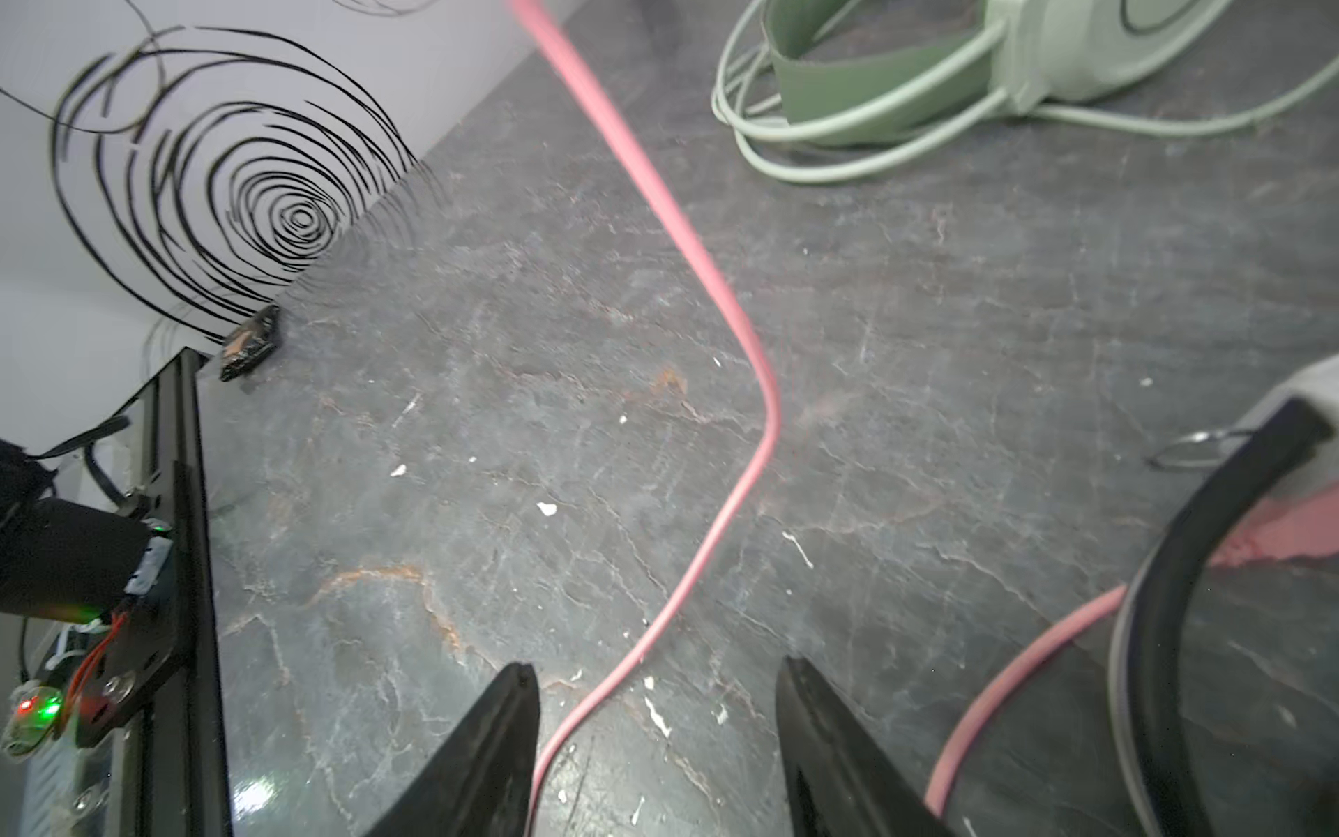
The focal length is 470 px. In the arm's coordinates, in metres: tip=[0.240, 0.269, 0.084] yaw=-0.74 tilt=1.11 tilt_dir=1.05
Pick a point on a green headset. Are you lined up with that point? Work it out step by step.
Green headset: pixel (1048, 50)
Spot straight below the gripper: (745, 709)
Gap right in the image ≈ 0.156 m
Gap up in the image ≈ 0.200 m
Image right, in the arm's axes = (cos(yaw), sin(yaw)) = (cos(-0.74), sin(-0.74)) = (0.738, -0.674)
Image up, in the arm's axes = (-sin(yaw), cos(yaw)) = (0.674, 0.738)
Move = gap right × image right + gap up × image up = 0.156 × (0.738, -0.674) + 0.200 × (0.674, 0.738) = (0.250, 0.042) m
Target = tip + move = (0.240, 0.269) + (0.250, 0.042) = (0.490, 0.311) m
Length of the move = √(0.250² + 0.042²) = 0.254 m
Lined up (within 0.02 m)? 0.254 ≥ 0.02, so no
